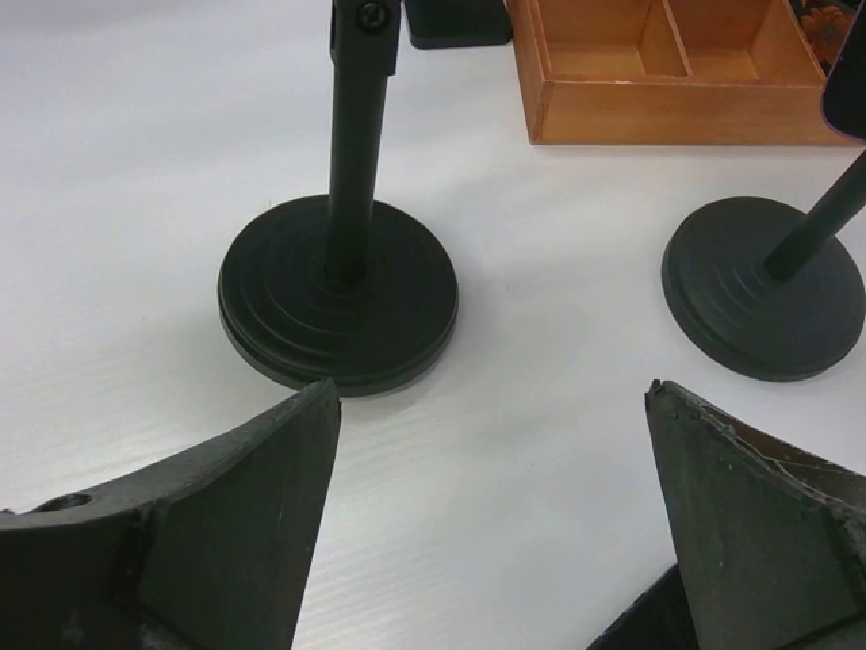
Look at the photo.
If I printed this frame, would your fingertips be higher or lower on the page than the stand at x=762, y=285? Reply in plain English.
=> In the frame, the fingertips appear lower than the stand at x=762, y=285.
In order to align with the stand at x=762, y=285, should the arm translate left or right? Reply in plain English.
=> Aligning the TCP with the stand at x=762, y=285 requires a shift to the right.
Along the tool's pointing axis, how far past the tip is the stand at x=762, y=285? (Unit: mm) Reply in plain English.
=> The axial distance from the jaws to the stand at x=762, y=285 is 131 millimetres.
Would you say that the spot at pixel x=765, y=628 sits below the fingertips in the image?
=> Yes.
